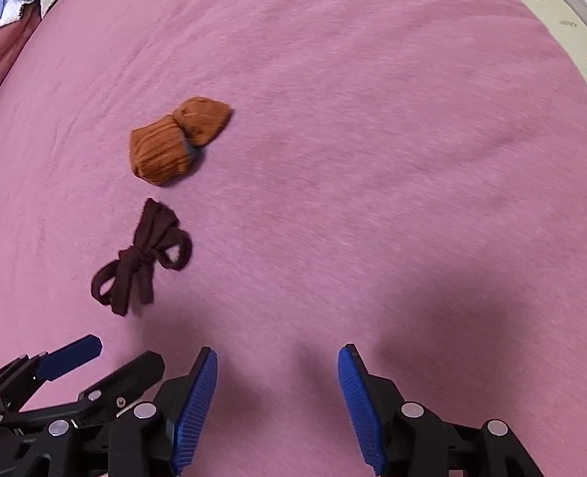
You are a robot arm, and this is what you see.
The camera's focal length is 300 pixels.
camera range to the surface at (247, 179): 20.8 cm
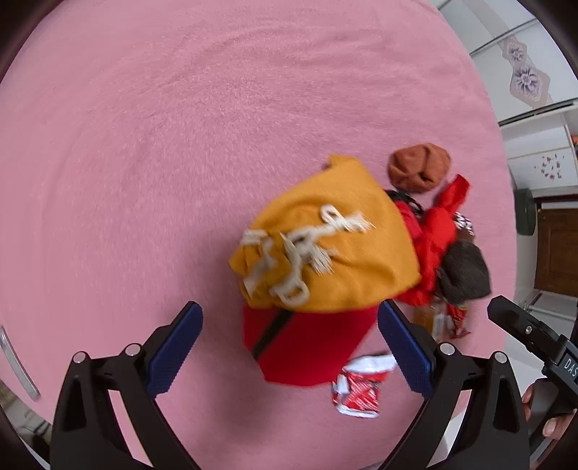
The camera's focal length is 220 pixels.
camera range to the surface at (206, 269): 17.3 cm
